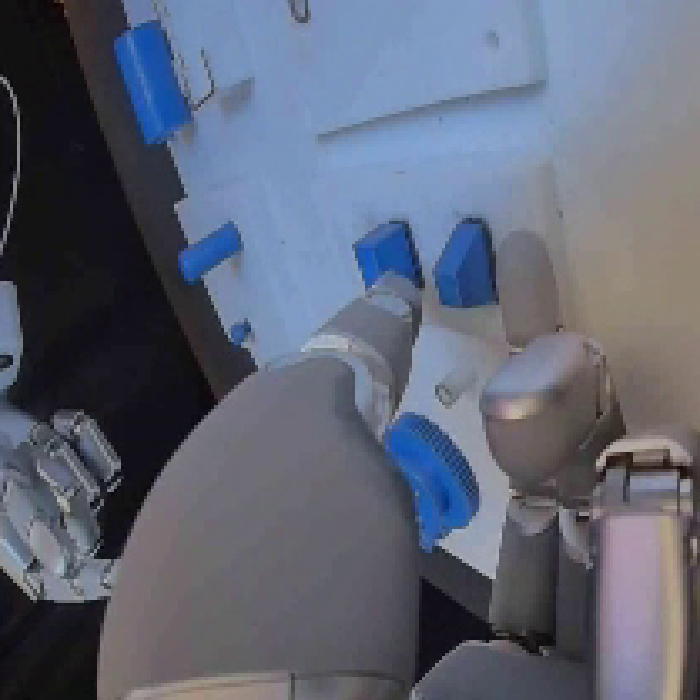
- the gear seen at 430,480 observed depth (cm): 22.6
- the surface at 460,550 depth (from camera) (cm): 27.6
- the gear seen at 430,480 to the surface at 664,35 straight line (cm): 18.8
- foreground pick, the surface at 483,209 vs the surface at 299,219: surface at 483,209
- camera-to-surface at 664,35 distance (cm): 7.8
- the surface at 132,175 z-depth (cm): 52.7
